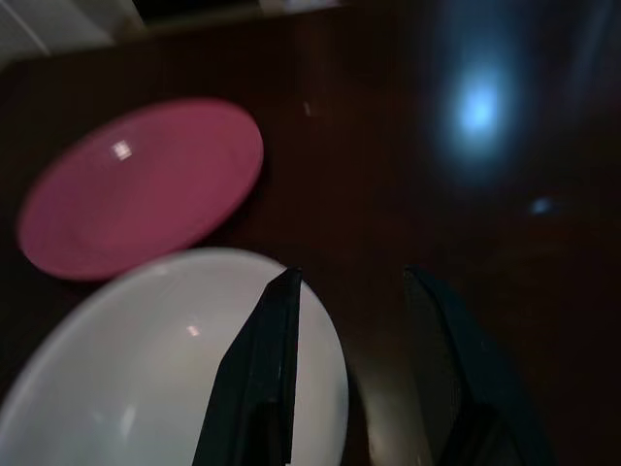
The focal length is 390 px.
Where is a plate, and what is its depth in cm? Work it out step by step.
Location: (82, 233)
Endpoints: (18, 240), (260, 136)
Apparent size = √((260 - 18)² + (240 - 136)²) = 263 px
True size ≈ 19.9 cm
Depth = focal length · true size / apparent size = 390 · 19.9 / 263 = 29.5 cm
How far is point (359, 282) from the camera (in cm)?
23.3
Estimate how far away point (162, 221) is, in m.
0.301
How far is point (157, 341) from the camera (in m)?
0.215
